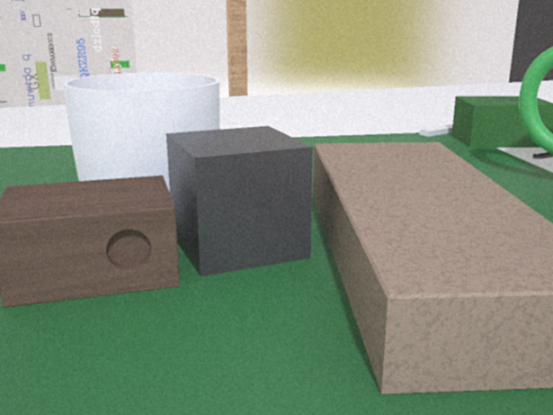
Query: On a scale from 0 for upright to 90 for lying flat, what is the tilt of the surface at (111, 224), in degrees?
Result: 0°
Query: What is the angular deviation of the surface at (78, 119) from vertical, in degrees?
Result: 2°
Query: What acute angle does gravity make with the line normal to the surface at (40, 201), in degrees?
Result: 0°
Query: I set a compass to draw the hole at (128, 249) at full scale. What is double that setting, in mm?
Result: 16 mm
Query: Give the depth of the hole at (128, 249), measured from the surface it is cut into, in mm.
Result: 5 mm
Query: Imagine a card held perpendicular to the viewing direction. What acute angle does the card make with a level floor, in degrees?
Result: 71°
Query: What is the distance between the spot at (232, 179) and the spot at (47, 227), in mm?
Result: 67 mm
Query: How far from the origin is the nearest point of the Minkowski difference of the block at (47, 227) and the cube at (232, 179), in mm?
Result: 4 mm
